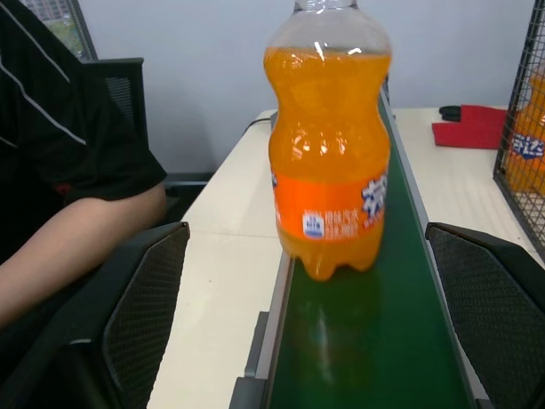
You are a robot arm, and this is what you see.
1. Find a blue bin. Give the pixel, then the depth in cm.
I don't see any blue bin in this image.
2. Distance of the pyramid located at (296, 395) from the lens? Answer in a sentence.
I can't see the pyramid here.
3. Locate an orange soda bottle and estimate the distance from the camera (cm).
(329, 140), 16 cm
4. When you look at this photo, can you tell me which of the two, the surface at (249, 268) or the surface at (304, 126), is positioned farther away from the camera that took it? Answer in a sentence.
My answer is the surface at (249, 268).
